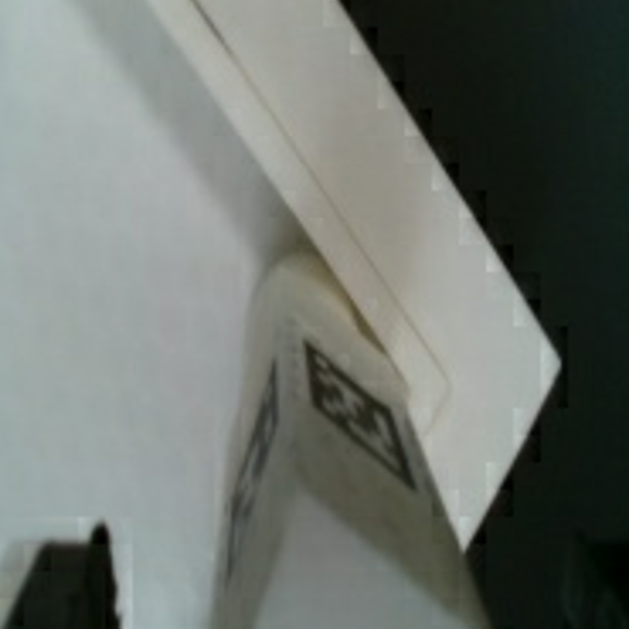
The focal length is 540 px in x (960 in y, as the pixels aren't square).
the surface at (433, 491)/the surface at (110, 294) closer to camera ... the surface at (433, 491)
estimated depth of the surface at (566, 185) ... 16 cm
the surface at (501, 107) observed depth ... 16 cm
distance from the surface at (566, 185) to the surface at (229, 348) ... 10 cm
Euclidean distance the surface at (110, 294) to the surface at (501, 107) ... 12 cm
